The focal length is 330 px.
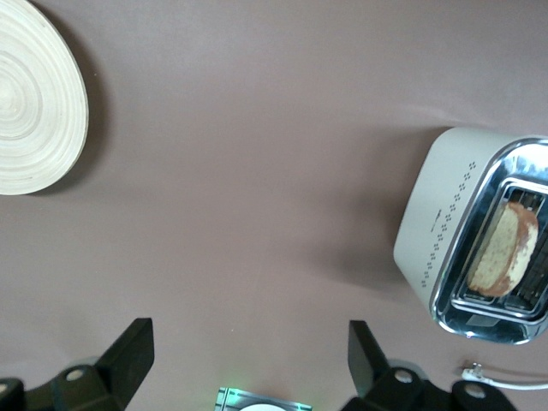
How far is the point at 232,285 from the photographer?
604mm

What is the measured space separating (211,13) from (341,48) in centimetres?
19.4

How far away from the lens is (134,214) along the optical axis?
1.867ft

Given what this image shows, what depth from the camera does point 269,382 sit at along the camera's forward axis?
67.0cm

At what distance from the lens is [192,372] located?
2.198 ft

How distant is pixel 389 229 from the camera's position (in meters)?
0.56

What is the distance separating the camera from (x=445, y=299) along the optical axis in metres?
0.39

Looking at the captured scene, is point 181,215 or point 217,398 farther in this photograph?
point 217,398

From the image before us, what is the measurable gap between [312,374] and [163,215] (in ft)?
1.40

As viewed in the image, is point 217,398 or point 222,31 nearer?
point 222,31

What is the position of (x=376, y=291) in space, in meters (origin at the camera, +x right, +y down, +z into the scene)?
(0.181, 0.153, 0.597)

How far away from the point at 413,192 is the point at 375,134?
0.11 metres

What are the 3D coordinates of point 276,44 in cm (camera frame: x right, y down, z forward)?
(0.0, -23.7, 48.0)

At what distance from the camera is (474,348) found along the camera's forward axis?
62.7 centimetres

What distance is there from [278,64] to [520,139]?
0.32 m

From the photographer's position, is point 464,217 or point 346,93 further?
point 346,93

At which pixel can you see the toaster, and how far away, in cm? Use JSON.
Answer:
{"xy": [445, 231], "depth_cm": 39.7}

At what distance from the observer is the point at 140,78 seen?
0.50 metres
